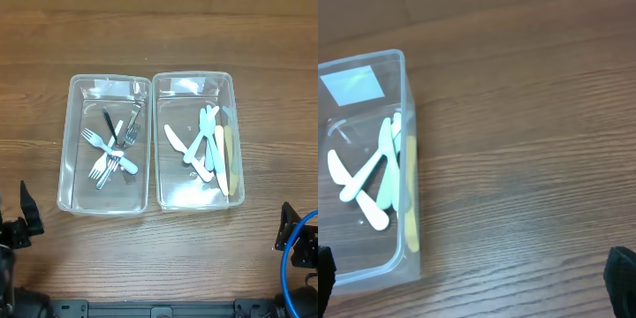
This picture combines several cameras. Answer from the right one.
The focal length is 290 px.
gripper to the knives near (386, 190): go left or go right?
Left.
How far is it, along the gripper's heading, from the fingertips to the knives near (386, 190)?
264 mm.
